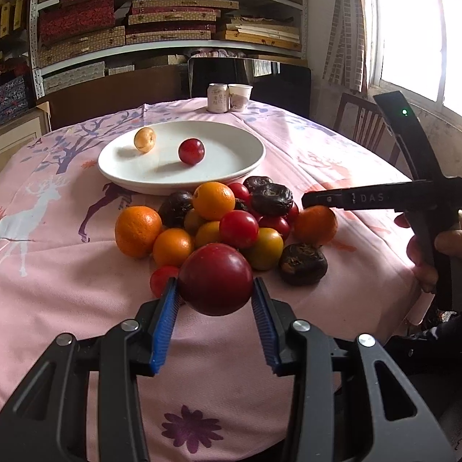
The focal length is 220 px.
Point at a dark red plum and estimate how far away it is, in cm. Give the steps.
Location: (215, 278)
Edge pixels: (190, 307), (242, 255)
Size in the image = √((242 - 190)² + (307 - 255)²) = 74 px
Actual size ≈ 3.8 cm
Distance = focal length × actual size / size in the image = 220 × 3.8 / 74 = 11.3 cm
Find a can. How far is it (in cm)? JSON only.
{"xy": [218, 98], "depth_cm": 58.1}
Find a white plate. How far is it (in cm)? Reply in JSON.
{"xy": [236, 160], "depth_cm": 34.5}
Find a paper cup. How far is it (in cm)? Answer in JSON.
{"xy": [239, 96], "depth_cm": 58.5}
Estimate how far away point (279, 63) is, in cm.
120.2
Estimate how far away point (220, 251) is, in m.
0.114
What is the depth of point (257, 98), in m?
1.310
